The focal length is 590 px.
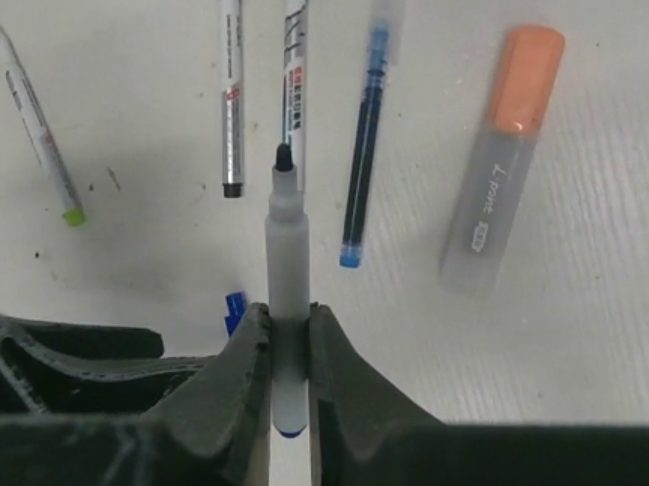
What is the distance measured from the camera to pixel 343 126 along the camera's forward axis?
0.932 ft

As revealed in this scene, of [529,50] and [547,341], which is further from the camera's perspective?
[547,341]

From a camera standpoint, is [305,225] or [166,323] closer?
[305,225]

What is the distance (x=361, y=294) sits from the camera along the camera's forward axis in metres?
0.29

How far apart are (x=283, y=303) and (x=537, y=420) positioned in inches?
7.51

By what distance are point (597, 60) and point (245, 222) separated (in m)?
0.18

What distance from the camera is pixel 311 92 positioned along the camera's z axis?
287 mm

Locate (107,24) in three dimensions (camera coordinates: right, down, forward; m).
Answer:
(-0.120, -0.121, 0.317)

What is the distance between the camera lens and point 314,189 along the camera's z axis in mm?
291

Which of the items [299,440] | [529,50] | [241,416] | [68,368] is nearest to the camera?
[241,416]

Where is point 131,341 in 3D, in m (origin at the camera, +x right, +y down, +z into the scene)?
(-0.093, 0.048, 0.278)

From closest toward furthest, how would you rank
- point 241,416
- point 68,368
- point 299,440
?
point 241,416
point 68,368
point 299,440

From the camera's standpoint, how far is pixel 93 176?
0.33 meters

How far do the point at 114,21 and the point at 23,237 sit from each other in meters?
0.14

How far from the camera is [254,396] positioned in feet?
0.29

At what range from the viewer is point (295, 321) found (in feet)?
0.42

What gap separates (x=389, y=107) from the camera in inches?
10.89

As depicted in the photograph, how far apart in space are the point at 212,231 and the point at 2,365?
154 millimetres

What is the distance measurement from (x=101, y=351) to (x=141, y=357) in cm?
2.3

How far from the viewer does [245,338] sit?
11.6cm

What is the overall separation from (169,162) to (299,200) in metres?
0.21

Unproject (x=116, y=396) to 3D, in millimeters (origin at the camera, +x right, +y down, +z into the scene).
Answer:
(-77, 57, 211)

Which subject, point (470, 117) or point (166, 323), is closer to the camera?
point (470, 117)
